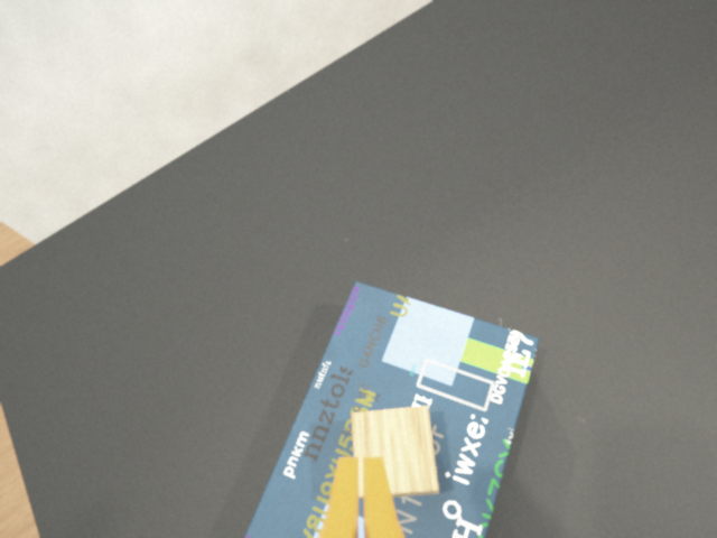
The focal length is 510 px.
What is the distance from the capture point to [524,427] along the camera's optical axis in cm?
32.1

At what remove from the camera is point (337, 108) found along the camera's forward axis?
1.527 feet

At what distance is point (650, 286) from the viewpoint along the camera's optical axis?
34.8cm

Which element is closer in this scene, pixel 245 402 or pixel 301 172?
pixel 245 402

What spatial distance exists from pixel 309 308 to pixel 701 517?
0.273 meters

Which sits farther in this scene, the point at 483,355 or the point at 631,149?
the point at 631,149

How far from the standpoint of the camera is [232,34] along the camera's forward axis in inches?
23.96

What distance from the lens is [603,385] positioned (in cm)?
32.5

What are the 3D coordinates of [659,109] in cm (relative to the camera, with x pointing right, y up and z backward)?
(24.4, 13.0, -41.0)

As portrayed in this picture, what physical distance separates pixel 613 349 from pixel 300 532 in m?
0.227

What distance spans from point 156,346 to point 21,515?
36.72 inches

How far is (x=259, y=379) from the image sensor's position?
36.3cm

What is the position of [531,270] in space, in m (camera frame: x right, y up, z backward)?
(0.126, -0.001, -0.367)

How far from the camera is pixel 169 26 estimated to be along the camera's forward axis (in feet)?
1.835

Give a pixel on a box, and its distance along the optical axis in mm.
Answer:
(396, 372), 299 mm

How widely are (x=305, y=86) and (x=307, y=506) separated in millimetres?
369

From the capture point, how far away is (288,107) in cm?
47.6

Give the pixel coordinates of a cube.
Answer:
(398, 448)
